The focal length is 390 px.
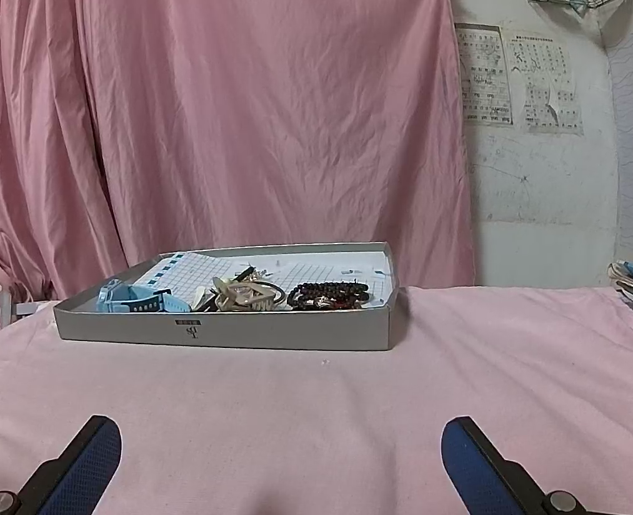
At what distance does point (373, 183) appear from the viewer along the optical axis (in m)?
0.865

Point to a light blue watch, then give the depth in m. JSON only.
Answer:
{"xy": [135, 300], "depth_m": 0.365}

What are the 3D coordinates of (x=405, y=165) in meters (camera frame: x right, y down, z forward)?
(0.205, -0.214, 0.853)

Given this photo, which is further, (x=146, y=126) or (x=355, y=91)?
(x=146, y=126)

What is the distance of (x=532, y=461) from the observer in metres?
0.151

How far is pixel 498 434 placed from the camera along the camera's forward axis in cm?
17.6

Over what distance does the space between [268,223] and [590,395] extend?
0.830m

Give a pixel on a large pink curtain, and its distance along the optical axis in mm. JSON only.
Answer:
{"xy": [194, 94], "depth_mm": 913}

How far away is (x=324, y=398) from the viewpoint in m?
0.229

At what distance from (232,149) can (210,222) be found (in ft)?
0.670

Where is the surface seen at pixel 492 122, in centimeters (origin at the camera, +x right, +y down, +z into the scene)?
(45.8, -36.0, 88.2)

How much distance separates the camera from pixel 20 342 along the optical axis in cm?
33.6

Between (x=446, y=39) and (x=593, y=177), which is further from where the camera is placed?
(x=593, y=177)

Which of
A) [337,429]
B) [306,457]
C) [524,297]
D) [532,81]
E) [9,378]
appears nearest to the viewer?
[306,457]

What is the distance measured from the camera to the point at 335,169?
0.871m

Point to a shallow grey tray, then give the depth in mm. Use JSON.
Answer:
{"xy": [225, 335], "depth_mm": 302}

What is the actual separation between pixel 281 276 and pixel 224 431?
0.961 ft

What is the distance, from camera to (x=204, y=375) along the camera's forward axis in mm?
267

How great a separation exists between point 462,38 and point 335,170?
51.2cm

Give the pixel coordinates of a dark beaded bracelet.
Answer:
[332,294]

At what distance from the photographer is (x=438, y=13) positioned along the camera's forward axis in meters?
0.752
